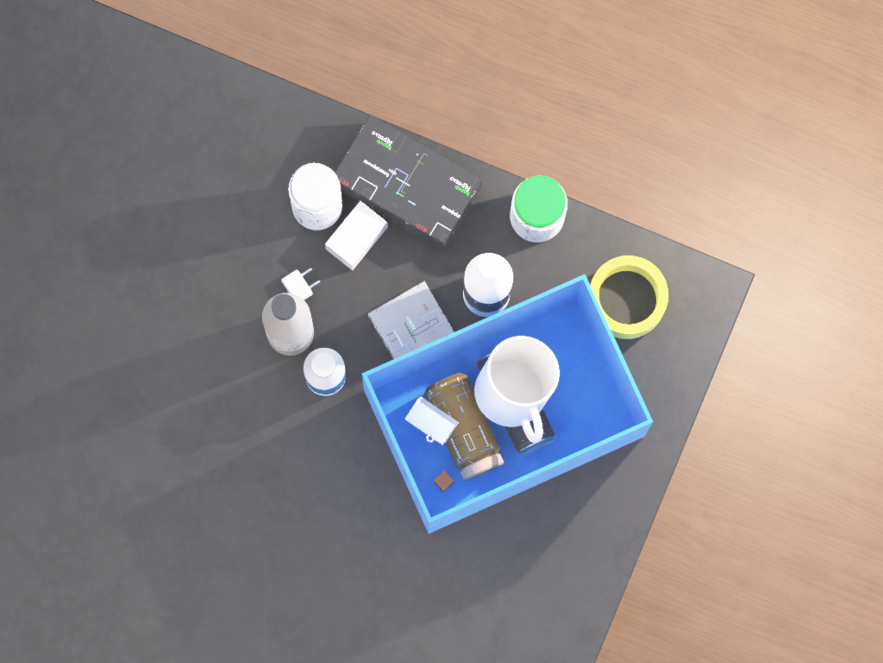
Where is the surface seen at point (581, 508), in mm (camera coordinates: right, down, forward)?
(177, 224, 4410)

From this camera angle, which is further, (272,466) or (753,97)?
(753,97)

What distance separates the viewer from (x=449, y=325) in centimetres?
441.4

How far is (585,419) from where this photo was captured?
14.510ft

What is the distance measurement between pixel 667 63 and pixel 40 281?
1.239 m

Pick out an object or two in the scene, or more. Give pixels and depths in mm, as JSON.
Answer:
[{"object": "block", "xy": [443, 481], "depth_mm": 4392}, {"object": "jar", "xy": [316, 196], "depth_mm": 4317}]

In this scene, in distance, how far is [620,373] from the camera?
432.8 centimetres

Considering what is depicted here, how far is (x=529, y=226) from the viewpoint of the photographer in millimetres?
4361

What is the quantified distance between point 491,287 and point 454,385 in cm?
15.8

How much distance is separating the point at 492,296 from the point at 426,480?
27.1 cm

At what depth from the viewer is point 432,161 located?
440.8 centimetres

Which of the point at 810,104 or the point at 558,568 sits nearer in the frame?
the point at 558,568

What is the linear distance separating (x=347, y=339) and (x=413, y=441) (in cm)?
15.6

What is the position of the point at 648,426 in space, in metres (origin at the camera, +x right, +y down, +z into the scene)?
(0.255, 0.116, 4.287)

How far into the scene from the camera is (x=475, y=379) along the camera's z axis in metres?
4.429

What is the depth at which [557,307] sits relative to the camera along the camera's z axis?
4442 millimetres

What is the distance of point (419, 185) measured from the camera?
440.4 cm
